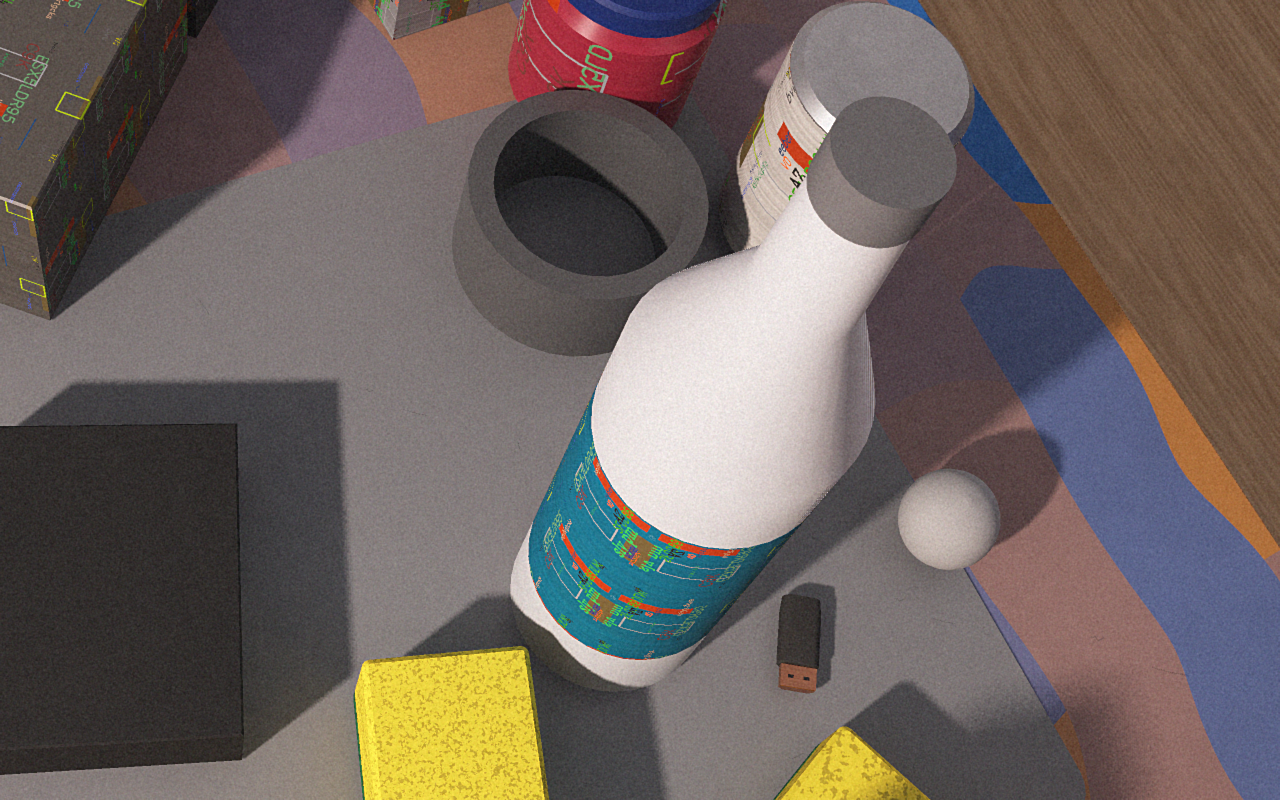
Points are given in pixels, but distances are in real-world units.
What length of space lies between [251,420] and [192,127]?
133mm

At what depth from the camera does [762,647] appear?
2.125 feet

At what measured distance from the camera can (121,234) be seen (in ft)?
2.168

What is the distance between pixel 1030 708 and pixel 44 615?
36.7 centimetres

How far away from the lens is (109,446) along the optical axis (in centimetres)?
58.8

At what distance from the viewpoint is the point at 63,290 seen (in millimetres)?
641

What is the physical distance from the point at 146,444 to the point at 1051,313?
391 mm

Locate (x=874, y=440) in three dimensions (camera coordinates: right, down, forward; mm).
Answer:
(97, 17, 699)

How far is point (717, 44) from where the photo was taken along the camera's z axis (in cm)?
77.1

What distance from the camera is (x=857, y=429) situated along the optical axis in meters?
0.467

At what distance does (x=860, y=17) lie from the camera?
65.0 cm

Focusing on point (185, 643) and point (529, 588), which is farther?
point (529, 588)

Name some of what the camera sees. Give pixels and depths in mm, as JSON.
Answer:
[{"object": "plug", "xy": [798, 643], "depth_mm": 643}]

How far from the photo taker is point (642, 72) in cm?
67.2

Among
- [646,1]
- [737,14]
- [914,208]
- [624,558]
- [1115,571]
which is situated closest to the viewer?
[914,208]

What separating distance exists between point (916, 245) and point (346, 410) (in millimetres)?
264

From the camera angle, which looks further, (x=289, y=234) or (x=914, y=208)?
(x=289, y=234)

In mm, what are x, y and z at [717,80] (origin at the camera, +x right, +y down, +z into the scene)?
(35, -144, 762)
